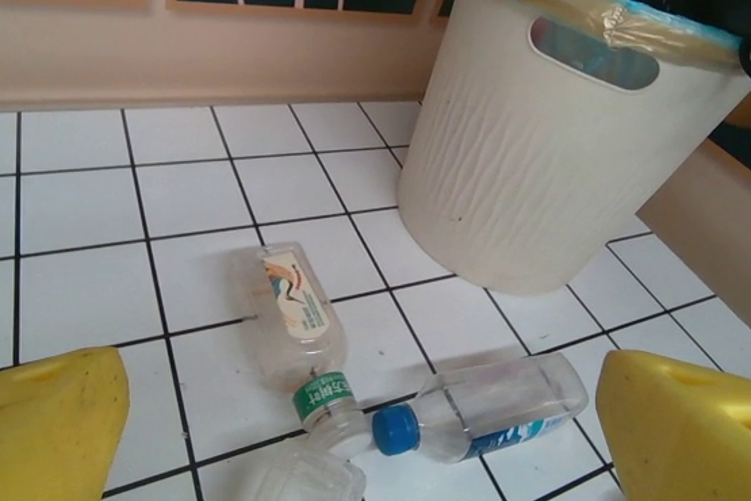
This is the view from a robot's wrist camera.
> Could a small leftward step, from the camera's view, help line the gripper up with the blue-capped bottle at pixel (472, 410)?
no
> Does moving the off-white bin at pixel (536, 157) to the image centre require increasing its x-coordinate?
no
